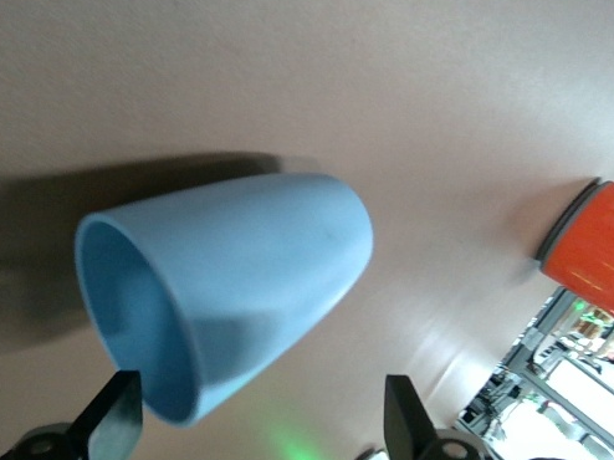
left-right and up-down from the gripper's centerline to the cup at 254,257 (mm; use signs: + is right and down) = -2, -52
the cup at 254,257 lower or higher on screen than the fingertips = higher
